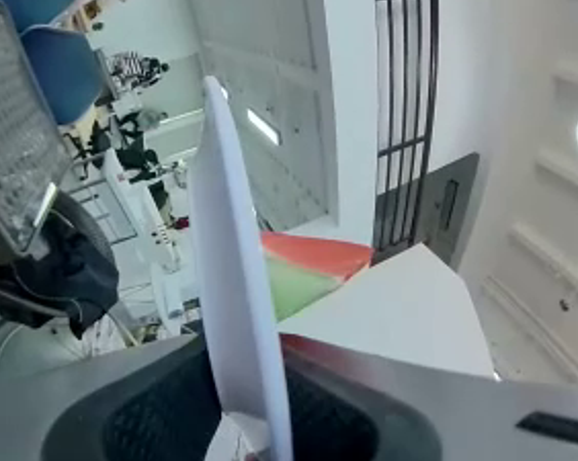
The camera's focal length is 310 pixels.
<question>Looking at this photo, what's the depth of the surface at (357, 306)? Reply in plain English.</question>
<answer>I'd estimate 3.63 meters.</answer>
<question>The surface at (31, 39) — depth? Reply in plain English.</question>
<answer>The depth is 0.82 meters.</answer>
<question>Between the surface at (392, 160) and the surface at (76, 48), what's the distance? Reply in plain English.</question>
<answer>About 3.08 meters apart.</answer>
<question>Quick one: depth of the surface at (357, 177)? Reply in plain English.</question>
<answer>2.95 meters.</answer>
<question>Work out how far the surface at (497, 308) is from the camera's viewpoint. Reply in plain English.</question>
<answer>Around 5.81 meters.</answer>
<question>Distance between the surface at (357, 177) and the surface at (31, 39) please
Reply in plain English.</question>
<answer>I get 2.72 meters.</answer>
